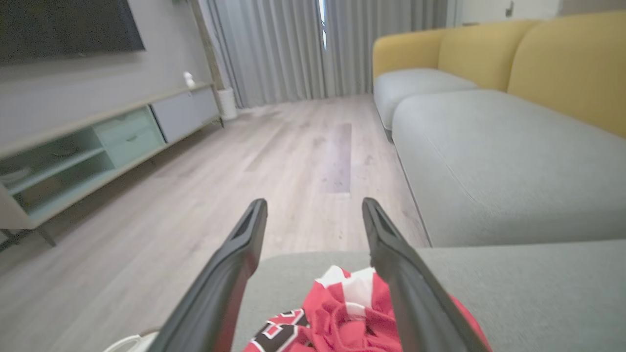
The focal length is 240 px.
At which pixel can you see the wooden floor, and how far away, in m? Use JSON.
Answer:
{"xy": [293, 162], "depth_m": 1.660}

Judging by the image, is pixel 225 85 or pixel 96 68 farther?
pixel 225 85

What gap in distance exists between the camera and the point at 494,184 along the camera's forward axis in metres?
0.528

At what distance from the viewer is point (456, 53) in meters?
1.870

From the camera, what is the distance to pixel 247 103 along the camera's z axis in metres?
3.636

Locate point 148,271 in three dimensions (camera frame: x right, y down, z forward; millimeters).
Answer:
(-658, 340, 938)

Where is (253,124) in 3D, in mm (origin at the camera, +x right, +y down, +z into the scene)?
(-672, -692, 2676)

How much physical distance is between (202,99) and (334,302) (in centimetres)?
260.7

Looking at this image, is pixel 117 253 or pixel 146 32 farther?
pixel 146 32

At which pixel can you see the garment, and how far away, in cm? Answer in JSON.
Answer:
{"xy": [352, 313], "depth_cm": 24.2}

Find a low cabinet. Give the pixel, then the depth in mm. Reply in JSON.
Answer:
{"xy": [98, 142], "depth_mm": 1411}

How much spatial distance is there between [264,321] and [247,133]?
2.316m

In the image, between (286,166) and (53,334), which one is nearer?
(53,334)

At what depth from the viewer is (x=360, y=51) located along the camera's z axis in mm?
3125

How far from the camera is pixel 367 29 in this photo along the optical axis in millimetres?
2997

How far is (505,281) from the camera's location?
30.4 cm

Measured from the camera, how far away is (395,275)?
0.233ft

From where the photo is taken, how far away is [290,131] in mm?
2256

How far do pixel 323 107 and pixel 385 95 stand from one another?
1352mm

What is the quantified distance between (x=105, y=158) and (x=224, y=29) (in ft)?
8.580
